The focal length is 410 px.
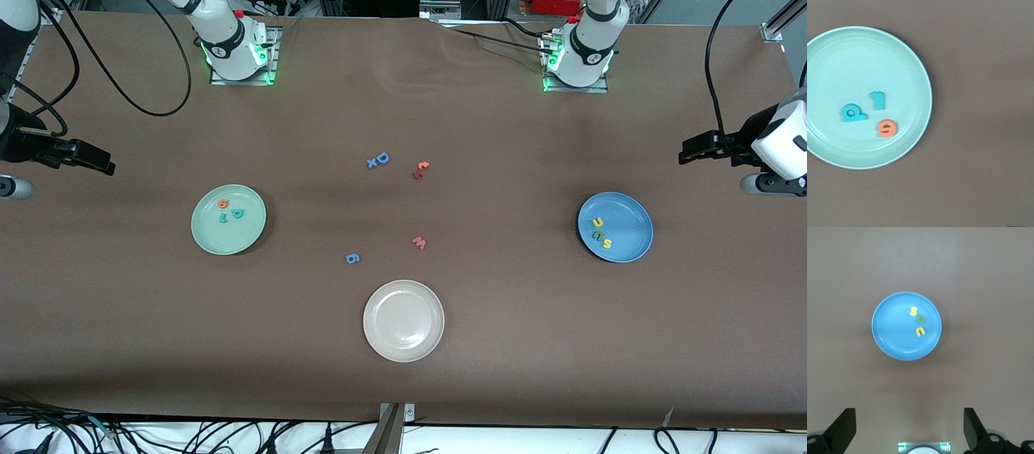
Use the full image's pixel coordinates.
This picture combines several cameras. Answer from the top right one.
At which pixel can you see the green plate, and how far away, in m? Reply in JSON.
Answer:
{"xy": [823, 88], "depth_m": 0.555}

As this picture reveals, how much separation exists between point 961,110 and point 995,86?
0.059 meters

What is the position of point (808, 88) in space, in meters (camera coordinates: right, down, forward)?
(-0.153, -0.035, 0.552)

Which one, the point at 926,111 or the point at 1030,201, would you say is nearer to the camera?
the point at 926,111

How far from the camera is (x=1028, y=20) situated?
53.8 cm

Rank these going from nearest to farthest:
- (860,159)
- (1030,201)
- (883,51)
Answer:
(883,51) < (860,159) < (1030,201)

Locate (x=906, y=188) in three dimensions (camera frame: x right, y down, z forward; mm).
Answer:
(-20, 111, 609)

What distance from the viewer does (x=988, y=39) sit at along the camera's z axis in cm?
54.4

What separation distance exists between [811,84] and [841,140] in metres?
0.090

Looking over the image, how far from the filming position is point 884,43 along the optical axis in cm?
53.5

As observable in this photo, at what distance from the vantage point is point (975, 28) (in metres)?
0.540

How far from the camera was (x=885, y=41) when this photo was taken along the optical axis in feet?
1.742

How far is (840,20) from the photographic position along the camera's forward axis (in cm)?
53.2

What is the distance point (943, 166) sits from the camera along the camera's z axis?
59.9cm

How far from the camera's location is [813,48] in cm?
52.8

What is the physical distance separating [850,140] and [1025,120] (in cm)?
25.0

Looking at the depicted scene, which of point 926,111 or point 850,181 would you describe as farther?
point 850,181

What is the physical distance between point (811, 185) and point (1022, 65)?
35.2 centimetres
